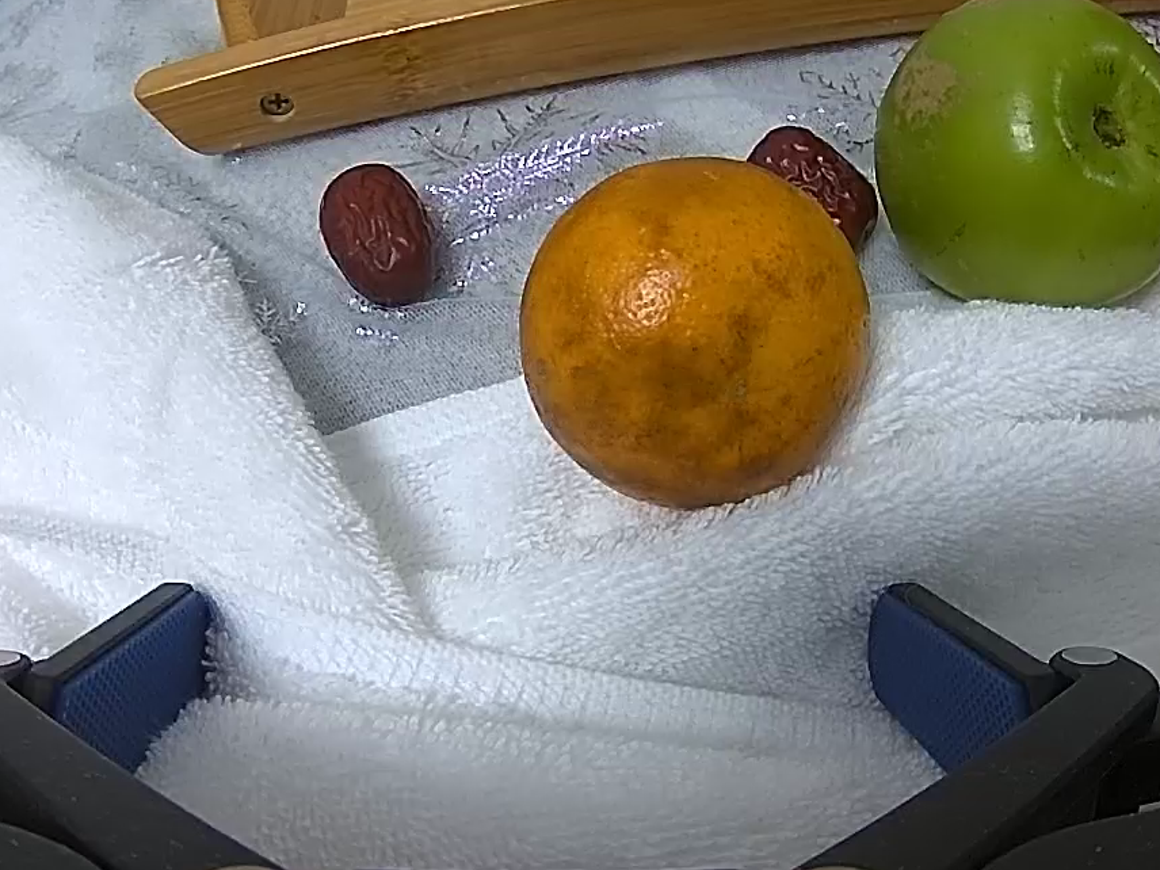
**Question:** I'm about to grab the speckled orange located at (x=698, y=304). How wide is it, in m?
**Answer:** 0.050 metres

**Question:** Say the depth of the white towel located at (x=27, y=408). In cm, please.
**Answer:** 16.9 centimetres

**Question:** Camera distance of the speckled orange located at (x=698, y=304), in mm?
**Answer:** 132 millimetres

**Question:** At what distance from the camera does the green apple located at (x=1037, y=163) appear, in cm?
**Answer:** 14.2 centimetres

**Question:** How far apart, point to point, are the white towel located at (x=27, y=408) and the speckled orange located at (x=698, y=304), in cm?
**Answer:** 12.2 centimetres

